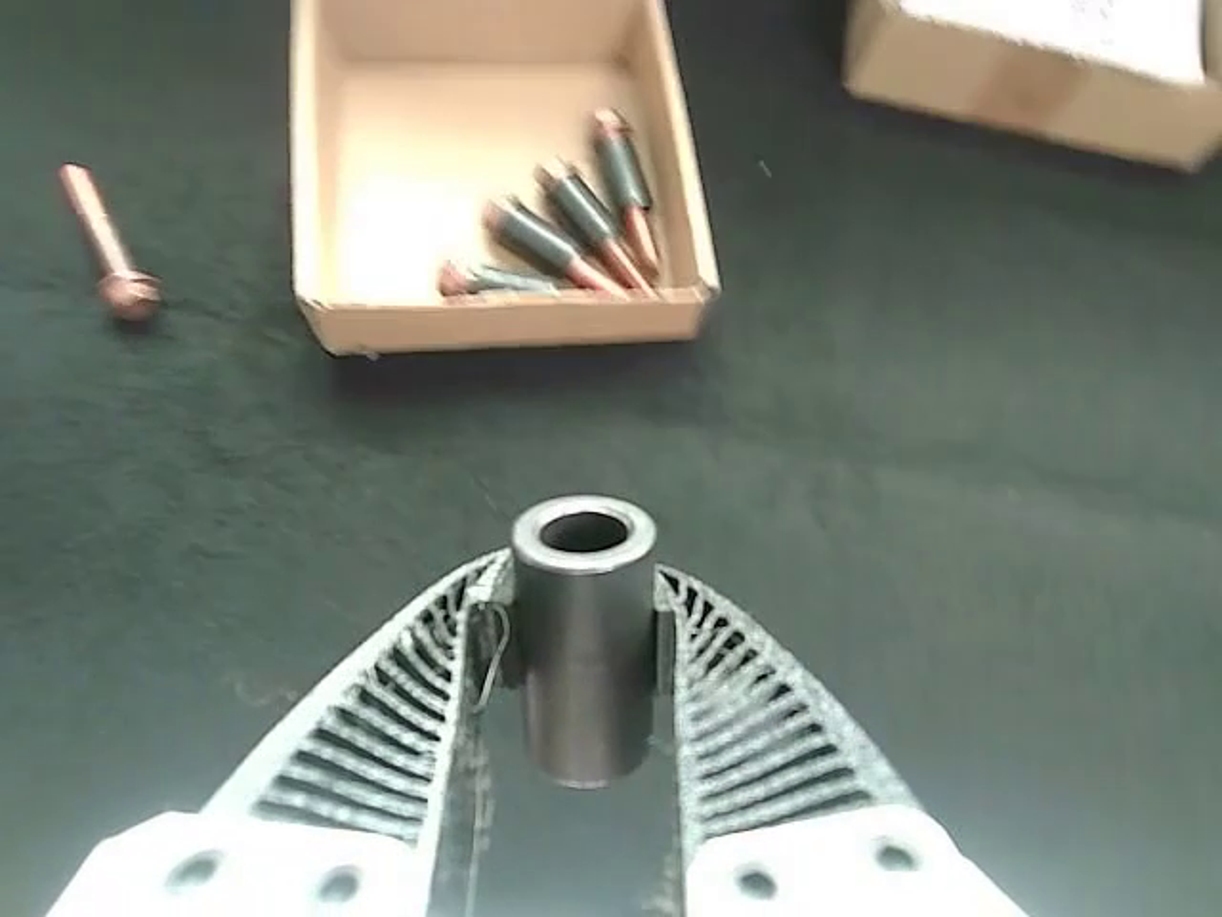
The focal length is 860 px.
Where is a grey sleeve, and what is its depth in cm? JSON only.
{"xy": [579, 677], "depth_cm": 12.1}
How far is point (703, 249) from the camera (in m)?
0.357
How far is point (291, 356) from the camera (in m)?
0.371
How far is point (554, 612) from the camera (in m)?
0.117
